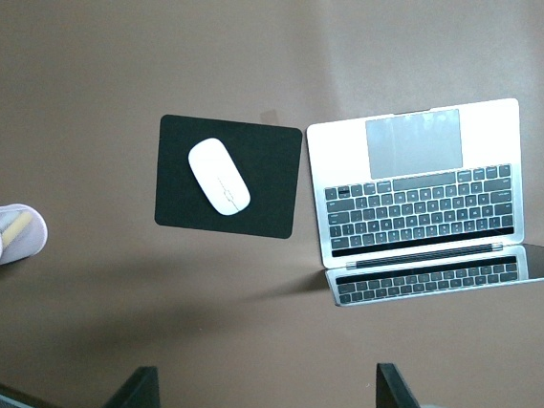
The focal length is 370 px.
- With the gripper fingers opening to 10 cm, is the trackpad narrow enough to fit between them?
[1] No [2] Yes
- 2
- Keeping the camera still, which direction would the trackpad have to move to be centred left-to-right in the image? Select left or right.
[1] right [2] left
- 2
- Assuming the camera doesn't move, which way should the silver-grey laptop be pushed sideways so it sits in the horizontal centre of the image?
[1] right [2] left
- 2
